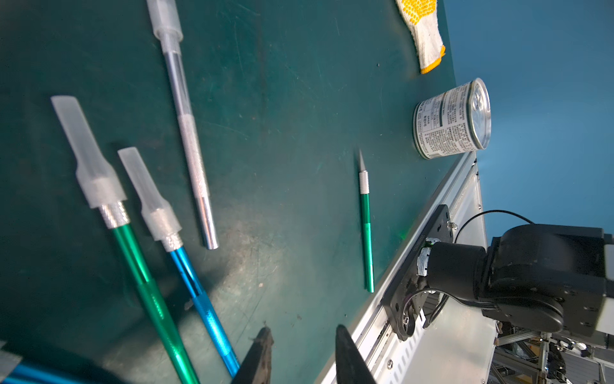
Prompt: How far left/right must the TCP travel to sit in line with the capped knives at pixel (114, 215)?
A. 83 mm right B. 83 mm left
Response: B.

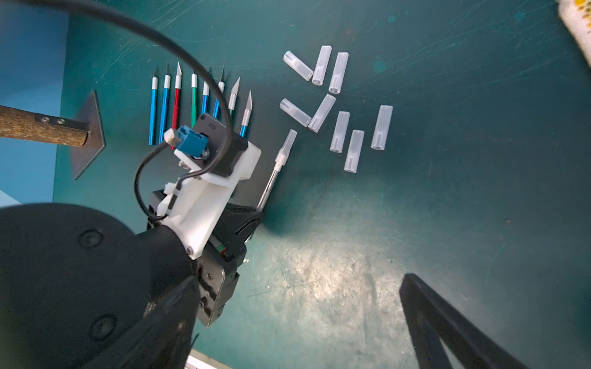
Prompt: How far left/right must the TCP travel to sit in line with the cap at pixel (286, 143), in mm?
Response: 13 mm left

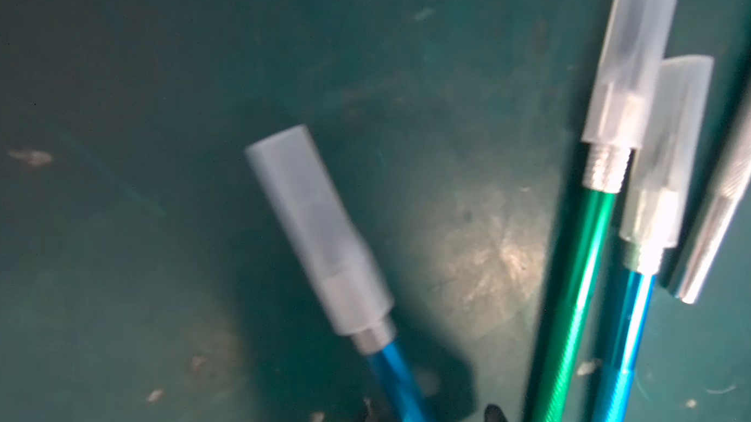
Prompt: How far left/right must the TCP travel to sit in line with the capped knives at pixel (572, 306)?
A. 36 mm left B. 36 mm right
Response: B.

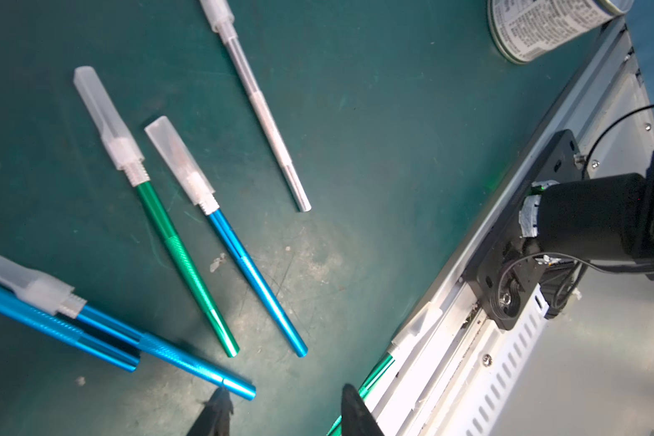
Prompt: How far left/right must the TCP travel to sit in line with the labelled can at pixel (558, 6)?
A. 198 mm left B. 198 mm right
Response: B.

